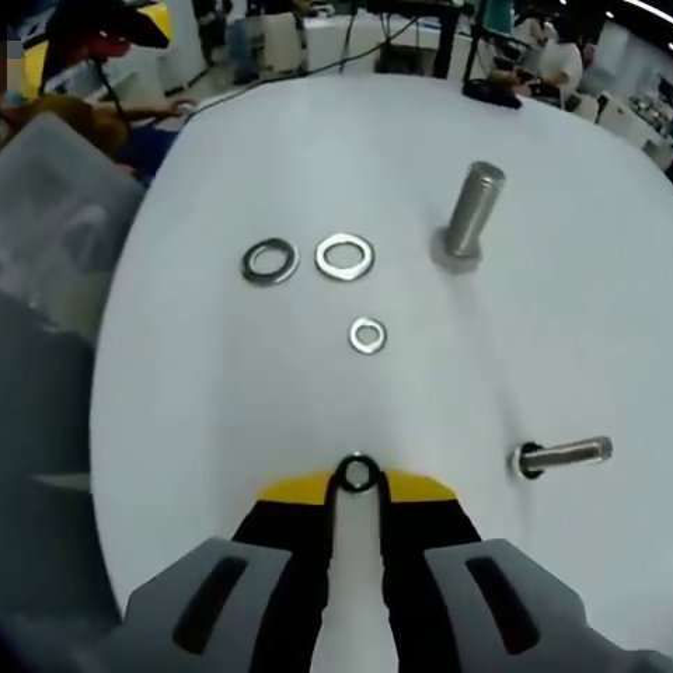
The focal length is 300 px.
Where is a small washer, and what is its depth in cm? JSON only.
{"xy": [340, 239], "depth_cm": 17.1}
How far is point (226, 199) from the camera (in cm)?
19.4
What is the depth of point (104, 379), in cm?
13.6
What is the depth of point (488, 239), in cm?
17.4
